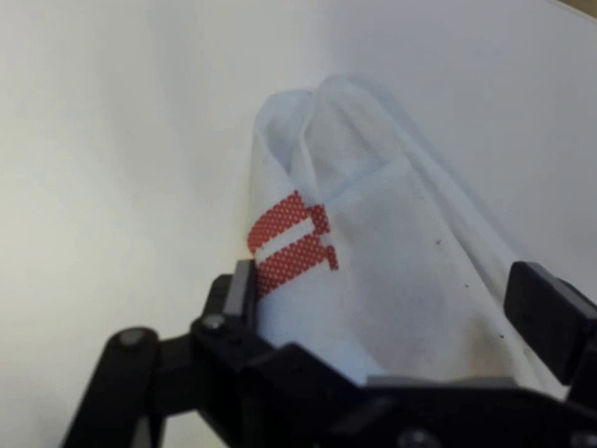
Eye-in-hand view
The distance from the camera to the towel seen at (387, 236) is 19.7 centimetres.
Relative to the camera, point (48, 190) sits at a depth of 22.4 centimetres.
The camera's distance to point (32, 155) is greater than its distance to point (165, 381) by 11.5 centimetres.
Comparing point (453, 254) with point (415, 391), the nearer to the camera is point (415, 391).
